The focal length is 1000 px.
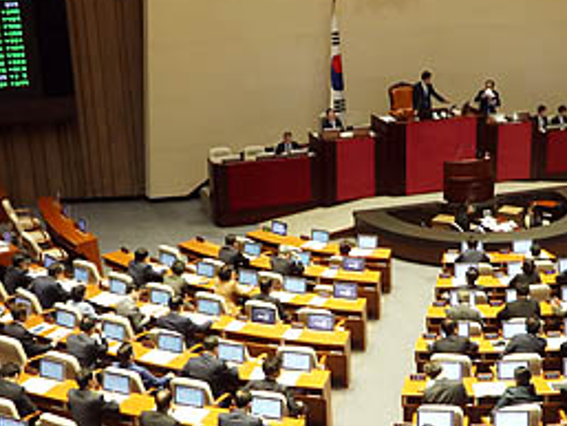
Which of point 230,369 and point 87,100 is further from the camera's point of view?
point 87,100

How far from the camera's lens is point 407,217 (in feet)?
54.6

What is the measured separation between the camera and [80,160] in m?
18.9

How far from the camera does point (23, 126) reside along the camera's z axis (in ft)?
60.9

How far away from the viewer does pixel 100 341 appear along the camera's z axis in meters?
10.6

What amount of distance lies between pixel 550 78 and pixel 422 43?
2.90 meters

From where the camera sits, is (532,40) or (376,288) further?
(532,40)

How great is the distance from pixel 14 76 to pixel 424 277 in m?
7.98

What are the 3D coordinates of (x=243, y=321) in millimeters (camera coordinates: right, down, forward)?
(-443, 1233, 11372)

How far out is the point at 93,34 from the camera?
18256mm

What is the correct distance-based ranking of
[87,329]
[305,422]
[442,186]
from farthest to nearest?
[442,186] → [87,329] → [305,422]

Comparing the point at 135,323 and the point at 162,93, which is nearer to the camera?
the point at 135,323

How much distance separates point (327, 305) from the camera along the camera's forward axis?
11829mm

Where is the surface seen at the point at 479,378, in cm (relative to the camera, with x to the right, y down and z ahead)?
(198, 166, 981)

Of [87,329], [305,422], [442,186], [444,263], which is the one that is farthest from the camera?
[442,186]

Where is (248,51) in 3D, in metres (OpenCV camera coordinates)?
(-0.60, -2.89, 18.51)

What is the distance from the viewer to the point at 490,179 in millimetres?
16721

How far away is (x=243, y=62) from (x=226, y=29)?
0.66 metres

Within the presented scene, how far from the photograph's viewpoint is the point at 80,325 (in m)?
11.0

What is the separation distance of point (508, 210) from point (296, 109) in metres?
4.69

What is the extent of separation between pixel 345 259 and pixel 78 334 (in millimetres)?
4148

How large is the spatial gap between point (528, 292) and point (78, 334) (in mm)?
5077

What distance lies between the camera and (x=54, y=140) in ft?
61.6
